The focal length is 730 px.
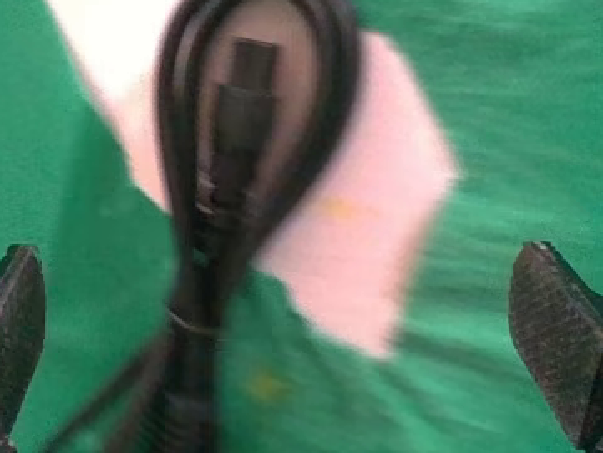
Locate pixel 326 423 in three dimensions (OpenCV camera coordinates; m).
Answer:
(0.008, 0.066, 0.245)

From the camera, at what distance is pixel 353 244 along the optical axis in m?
0.228

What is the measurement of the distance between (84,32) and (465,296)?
0.146m

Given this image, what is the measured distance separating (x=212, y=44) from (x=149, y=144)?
0.138ft

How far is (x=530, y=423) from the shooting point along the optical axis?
0.229m

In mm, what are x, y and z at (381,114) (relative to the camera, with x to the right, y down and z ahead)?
(23, -33, 217)

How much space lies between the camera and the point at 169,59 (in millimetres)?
213

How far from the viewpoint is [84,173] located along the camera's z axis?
0.243m

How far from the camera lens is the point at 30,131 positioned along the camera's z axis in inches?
9.61

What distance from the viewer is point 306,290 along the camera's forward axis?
9.27 inches

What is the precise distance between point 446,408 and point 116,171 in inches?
5.20

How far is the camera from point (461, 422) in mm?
234

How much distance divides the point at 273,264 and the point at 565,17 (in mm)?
111

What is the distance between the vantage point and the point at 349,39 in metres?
0.209
